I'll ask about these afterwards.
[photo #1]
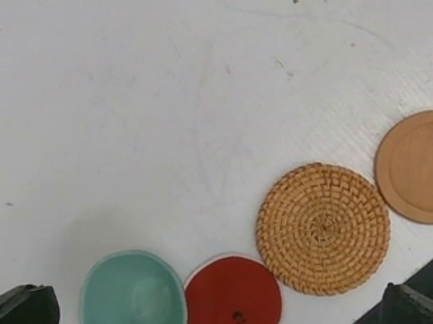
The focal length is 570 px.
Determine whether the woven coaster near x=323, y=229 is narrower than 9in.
yes
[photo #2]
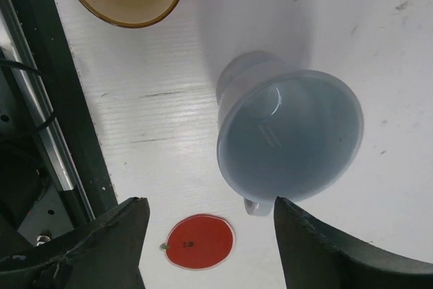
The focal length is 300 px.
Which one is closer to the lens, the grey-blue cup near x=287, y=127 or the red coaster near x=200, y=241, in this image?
grey-blue cup
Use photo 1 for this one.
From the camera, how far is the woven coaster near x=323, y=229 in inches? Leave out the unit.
18.4
